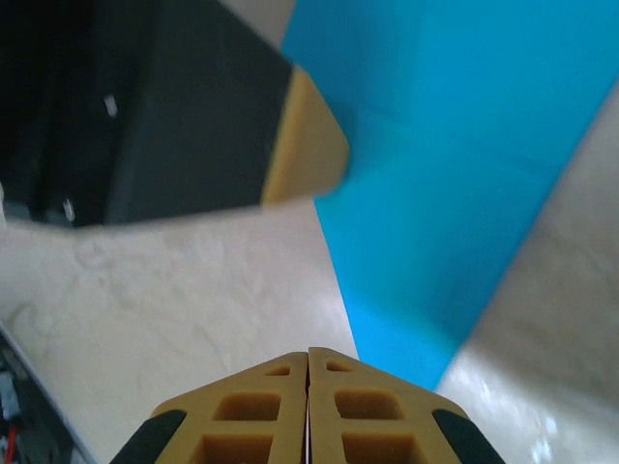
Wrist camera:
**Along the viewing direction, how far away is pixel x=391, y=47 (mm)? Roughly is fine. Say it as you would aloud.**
One hundred fifteen millimetres.

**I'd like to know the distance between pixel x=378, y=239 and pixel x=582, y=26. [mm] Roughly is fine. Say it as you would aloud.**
Seventy-four millimetres.

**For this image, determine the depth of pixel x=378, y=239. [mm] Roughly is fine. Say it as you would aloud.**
One hundred twenty-three millimetres.

